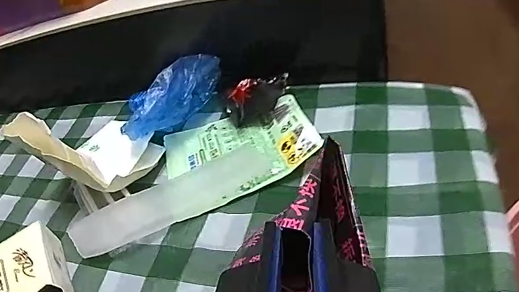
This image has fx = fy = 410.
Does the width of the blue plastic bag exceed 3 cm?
yes
